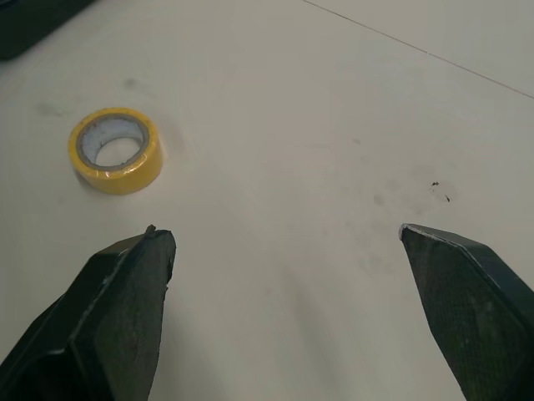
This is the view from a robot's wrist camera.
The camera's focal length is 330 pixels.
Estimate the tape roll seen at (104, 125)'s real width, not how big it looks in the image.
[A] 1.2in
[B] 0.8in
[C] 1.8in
[C] 1.8in
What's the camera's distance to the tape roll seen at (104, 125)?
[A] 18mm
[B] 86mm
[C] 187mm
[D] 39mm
[C] 187mm
